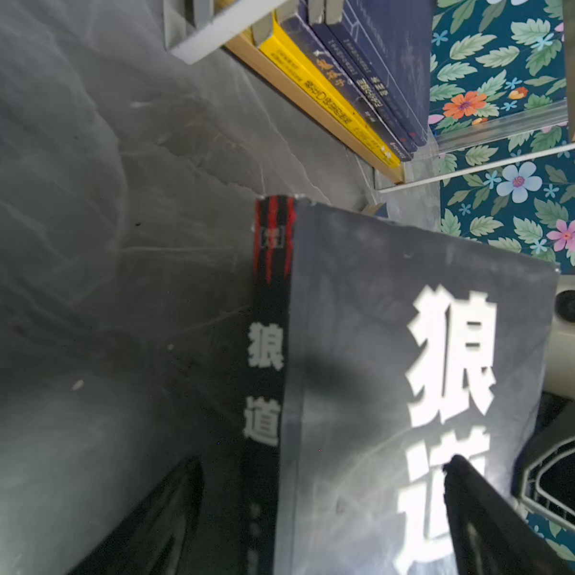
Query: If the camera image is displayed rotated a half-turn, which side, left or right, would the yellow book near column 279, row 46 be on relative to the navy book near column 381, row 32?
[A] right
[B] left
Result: [A] right
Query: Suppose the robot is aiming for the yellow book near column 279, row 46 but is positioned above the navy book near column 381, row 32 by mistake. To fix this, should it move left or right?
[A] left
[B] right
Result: [A] left
